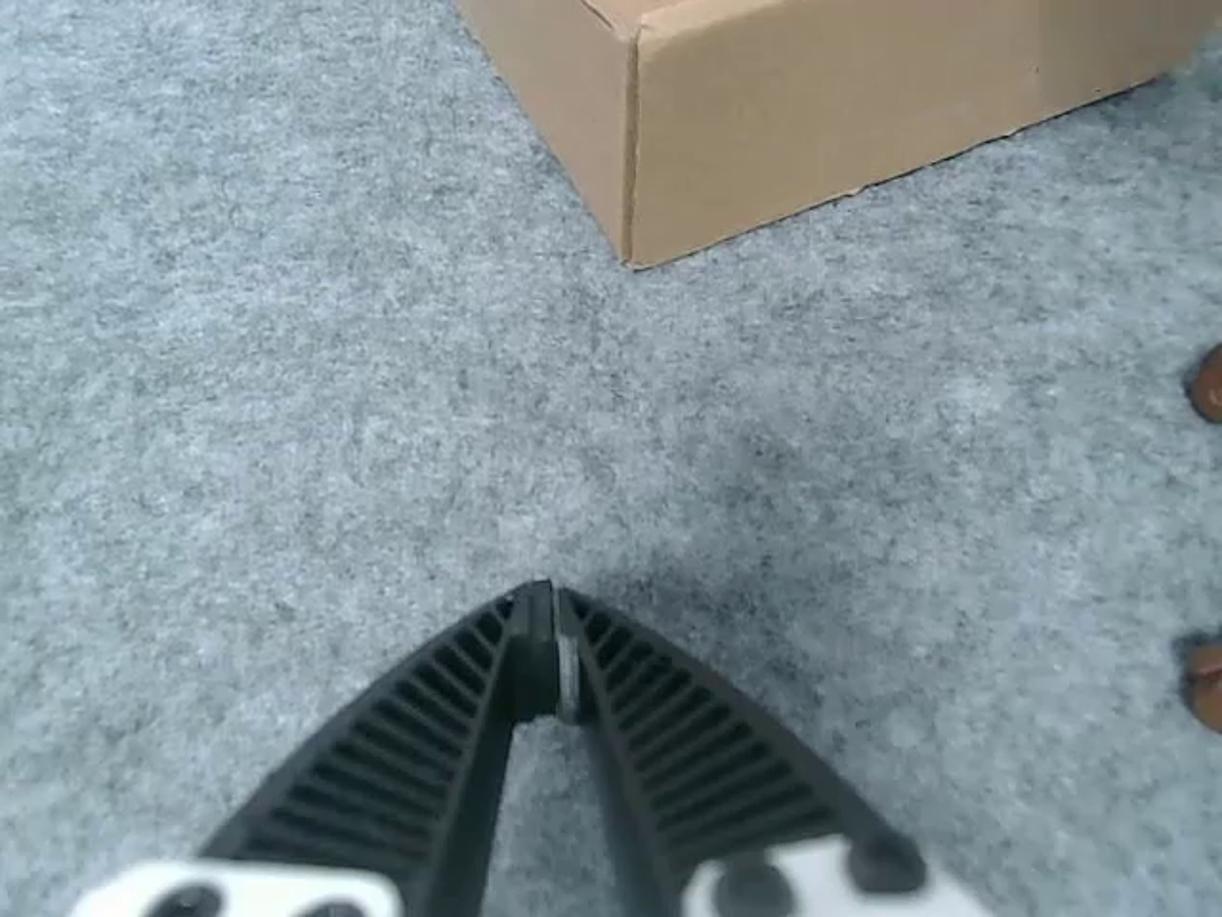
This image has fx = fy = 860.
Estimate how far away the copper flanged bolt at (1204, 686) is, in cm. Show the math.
Real span ~ 1.5 cm
Edge pixels: (1204, 646), (1204, 723)
Span in pixels = 723 - 646 = 77 px
Distance from the camera = focal length * real span / span in pixels = 860 * 1.5 / 77 = 16.8 cm
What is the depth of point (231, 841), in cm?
8.0
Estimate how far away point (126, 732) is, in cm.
16.5
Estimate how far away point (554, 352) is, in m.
0.207
